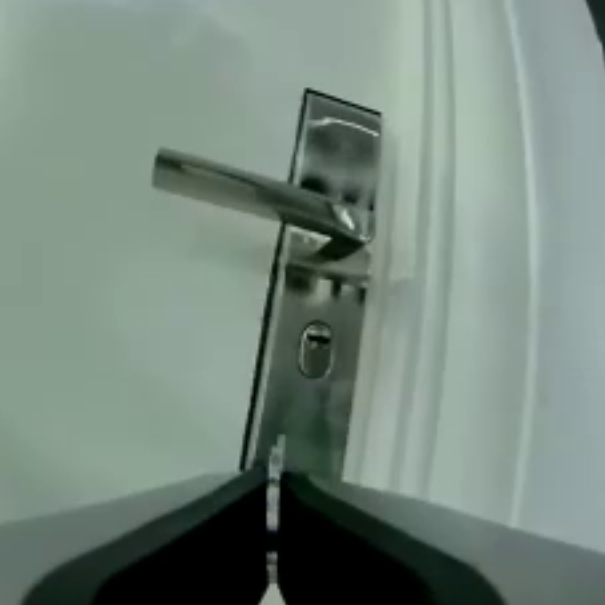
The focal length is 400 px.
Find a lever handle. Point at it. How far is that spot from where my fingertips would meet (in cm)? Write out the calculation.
Where the fingertips would meet: pixel (270, 465), depth ≈ 10.7 cm
Lever handle: pixel (243, 190), depth ≈ 21.0 cm
Forward = object depth - fingertip depth = 21.0 - 10.7 = 10.3 cm
Right of the fingertips ≈ -2.1 cm
Down from the fingertips ≈ -9.9 cm
Straight-line distance = √(forward² + right² + down²) = √(10.3² + (-2.1)² + (-9.9)²) = 14.4 cm
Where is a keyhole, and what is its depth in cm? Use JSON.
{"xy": [313, 355], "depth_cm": 26.2}
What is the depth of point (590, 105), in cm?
37.1
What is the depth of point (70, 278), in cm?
24.1
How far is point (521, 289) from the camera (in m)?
0.267
